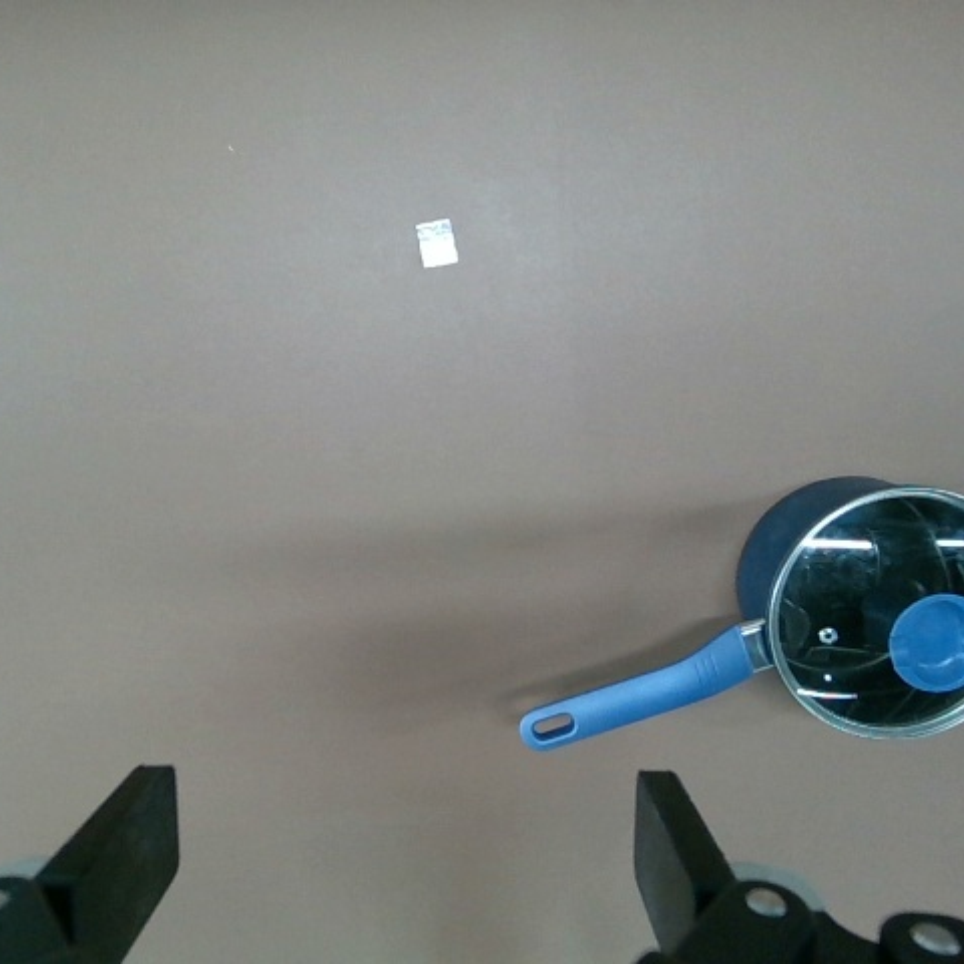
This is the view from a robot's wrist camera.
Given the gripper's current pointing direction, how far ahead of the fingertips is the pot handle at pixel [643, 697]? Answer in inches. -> The pot handle at pixel [643, 697] is 13.0 inches ahead.
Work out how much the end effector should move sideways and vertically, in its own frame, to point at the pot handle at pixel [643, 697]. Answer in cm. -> The sideways and vertical offset from the gripper's axis to the pot handle at pixel [643, 697] is 13.0 centimetres to the right and 10.1 centimetres down.
